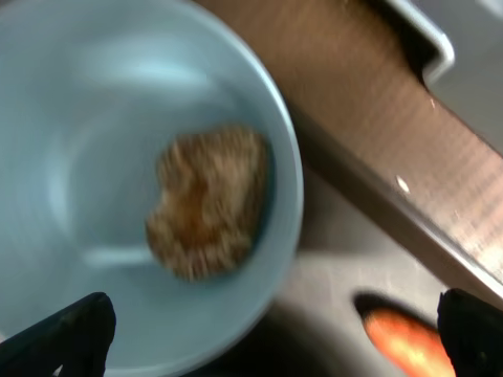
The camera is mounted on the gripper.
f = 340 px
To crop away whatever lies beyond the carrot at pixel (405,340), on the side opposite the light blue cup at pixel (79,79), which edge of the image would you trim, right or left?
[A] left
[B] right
B
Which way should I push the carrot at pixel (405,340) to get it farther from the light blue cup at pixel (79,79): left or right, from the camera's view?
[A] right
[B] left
A
